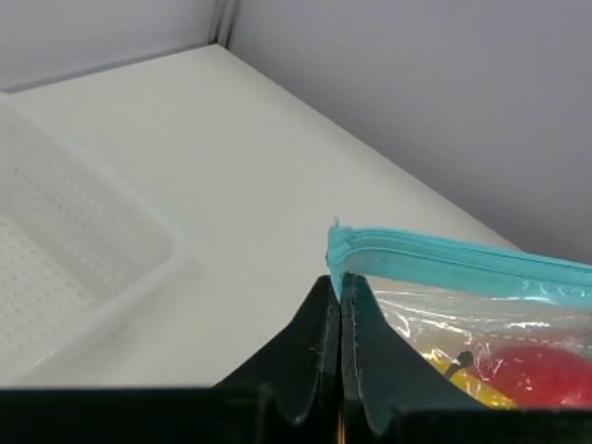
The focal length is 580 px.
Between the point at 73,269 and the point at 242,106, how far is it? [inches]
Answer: 15.3
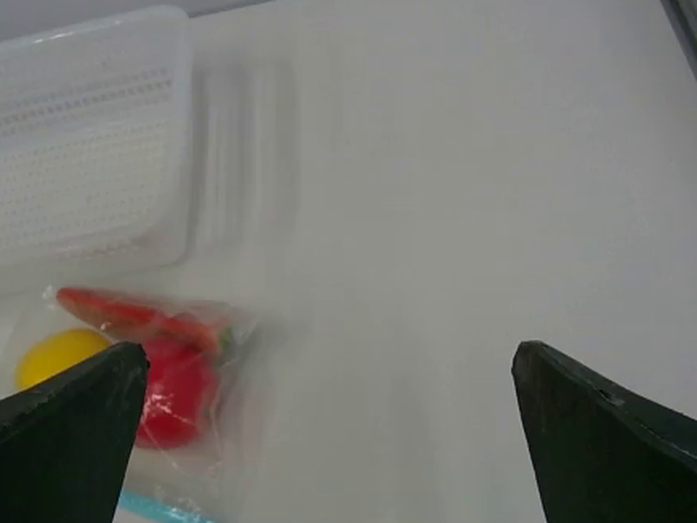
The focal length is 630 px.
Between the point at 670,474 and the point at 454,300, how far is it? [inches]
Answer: 16.3
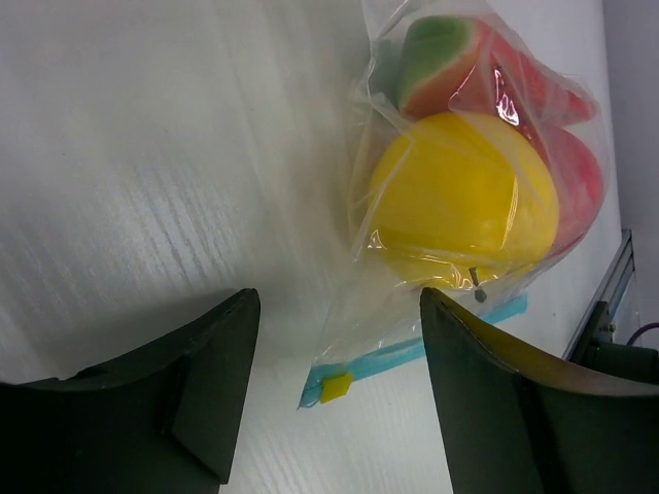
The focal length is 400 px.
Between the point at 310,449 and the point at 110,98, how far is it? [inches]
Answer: 6.0
